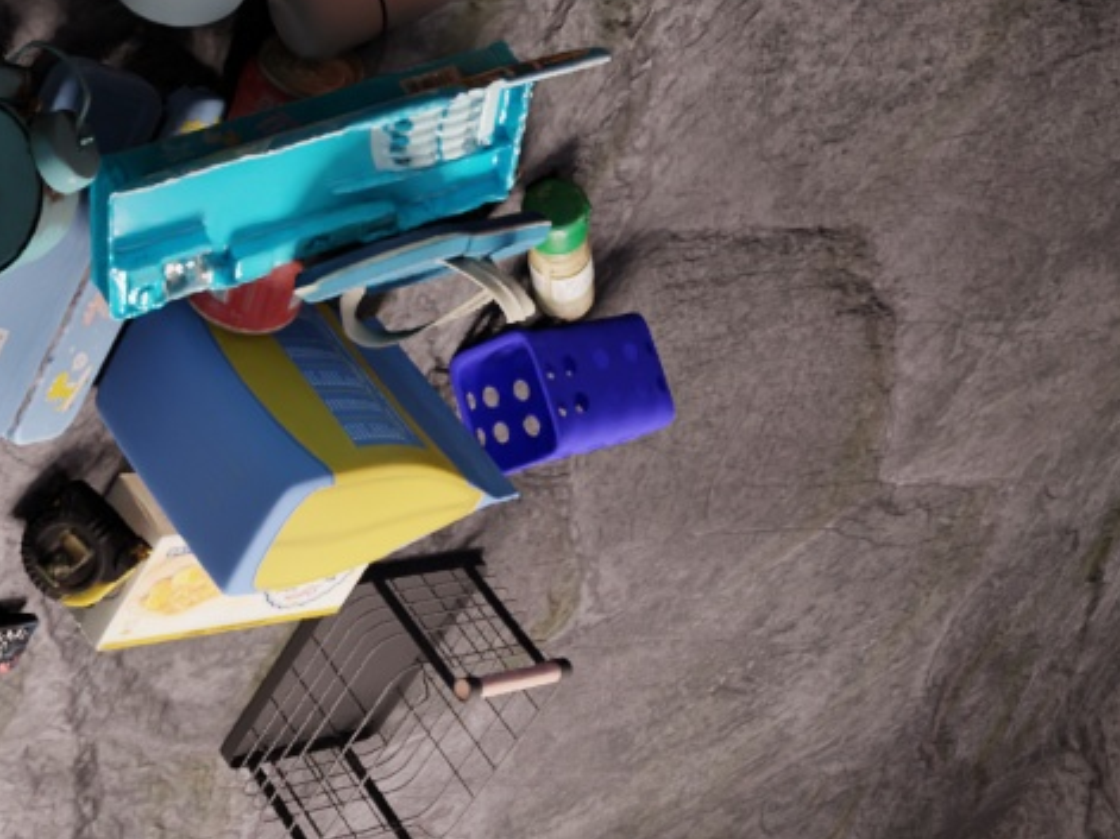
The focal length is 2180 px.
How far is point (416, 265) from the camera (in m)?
1.176
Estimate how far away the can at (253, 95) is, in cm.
114.9
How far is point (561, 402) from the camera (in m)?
1.395
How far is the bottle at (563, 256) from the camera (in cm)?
137.7
